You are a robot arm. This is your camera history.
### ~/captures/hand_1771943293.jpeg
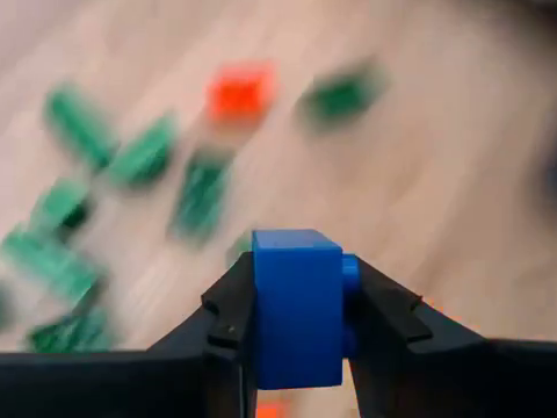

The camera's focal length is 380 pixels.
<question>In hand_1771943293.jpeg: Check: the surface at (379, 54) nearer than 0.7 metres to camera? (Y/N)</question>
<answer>Y.</answer>
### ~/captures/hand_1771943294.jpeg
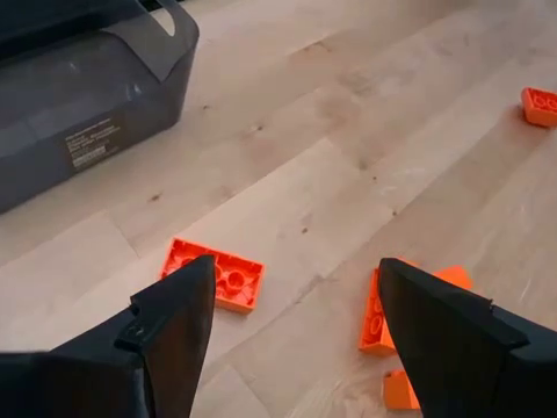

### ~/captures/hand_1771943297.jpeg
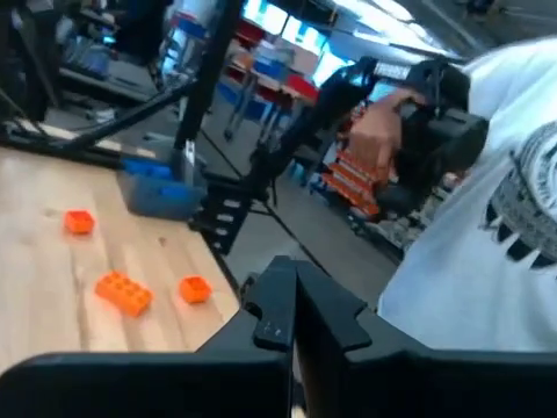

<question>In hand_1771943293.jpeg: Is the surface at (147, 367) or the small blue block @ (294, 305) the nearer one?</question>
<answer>The surface at (147, 367).</answer>
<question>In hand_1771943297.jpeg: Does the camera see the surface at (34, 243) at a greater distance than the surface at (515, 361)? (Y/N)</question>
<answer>Y.</answer>
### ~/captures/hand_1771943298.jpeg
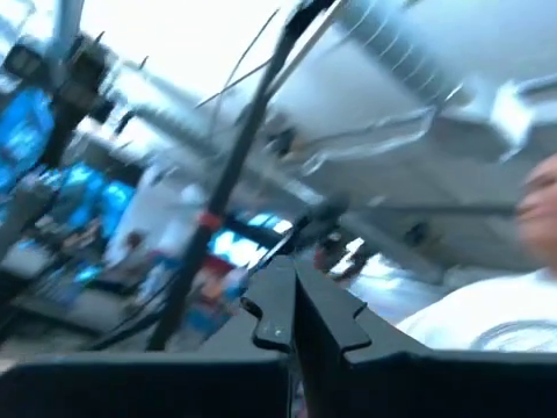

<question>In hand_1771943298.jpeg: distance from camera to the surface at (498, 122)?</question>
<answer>2.393 metres.</answer>
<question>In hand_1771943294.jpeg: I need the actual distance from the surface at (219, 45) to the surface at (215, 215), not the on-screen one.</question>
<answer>0.185 metres.</answer>
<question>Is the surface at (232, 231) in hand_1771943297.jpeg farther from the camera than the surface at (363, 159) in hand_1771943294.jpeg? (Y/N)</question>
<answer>Y.</answer>
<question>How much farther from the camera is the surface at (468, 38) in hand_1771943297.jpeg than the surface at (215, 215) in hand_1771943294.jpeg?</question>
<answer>4.089 metres.</answer>
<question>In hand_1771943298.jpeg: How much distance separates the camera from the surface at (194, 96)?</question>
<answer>4.081 metres.</answer>
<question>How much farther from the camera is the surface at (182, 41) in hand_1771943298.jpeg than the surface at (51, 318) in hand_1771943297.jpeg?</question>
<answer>3.048 metres.</answer>
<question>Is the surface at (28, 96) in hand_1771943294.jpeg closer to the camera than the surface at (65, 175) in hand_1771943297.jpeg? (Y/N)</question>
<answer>Y.</answer>
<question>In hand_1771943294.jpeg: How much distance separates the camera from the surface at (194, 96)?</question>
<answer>0.335 metres.</answer>
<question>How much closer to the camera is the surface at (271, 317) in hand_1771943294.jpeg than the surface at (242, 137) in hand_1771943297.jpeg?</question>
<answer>4.012 metres.</answer>
